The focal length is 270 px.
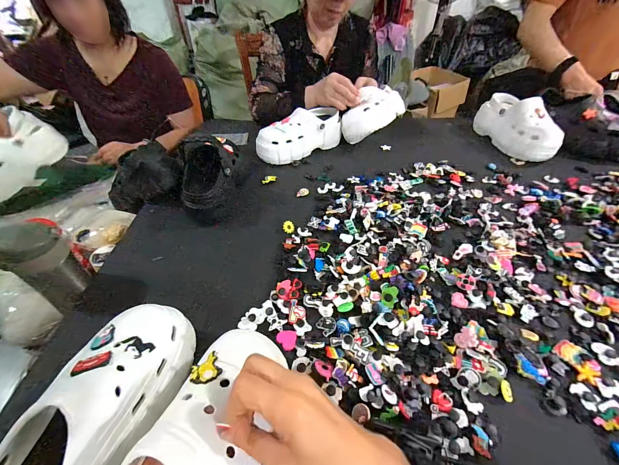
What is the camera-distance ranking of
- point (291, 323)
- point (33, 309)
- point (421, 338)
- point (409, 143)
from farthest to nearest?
1. point (409, 143)
2. point (33, 309)
3. point (291, 323)
4. point (421, 338)

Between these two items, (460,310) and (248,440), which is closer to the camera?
(248,440)

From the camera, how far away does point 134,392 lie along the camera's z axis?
0.256 meters

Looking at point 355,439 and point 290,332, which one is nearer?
point 355,439

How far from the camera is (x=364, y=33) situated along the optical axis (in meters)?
0.857

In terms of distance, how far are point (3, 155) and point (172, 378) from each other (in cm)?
67.3

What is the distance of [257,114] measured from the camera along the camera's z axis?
82.5 centimetres

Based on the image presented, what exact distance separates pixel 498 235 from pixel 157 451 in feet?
1.828

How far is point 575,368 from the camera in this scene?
13.07 inches

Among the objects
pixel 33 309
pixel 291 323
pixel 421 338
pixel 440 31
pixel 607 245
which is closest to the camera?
pixel 421 338

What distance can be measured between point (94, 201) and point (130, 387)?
1.990 ft

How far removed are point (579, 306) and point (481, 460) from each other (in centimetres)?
27.2

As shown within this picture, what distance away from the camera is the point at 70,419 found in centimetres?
21.1

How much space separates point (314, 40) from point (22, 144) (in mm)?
789

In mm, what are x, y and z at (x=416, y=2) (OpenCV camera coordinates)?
(858, -1840, 2186)

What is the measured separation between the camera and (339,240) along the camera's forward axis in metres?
0.496

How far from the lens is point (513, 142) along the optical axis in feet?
2.243

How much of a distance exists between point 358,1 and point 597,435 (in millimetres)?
2664

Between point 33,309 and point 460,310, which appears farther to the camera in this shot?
point 33,309

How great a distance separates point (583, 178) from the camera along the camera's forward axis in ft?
1.999

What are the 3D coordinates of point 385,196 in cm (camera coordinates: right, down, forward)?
(16.4, -7.7, 58.5)

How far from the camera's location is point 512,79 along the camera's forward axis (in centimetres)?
86.0

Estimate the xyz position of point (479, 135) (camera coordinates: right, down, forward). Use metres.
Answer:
(0.492, -0.279, 0.790)
